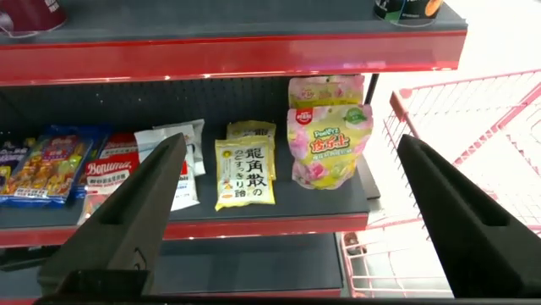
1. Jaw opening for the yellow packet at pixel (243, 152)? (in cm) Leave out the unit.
12.0
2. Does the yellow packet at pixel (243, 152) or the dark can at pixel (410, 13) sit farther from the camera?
yellow packet
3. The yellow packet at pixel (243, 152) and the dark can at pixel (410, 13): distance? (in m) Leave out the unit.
0.465
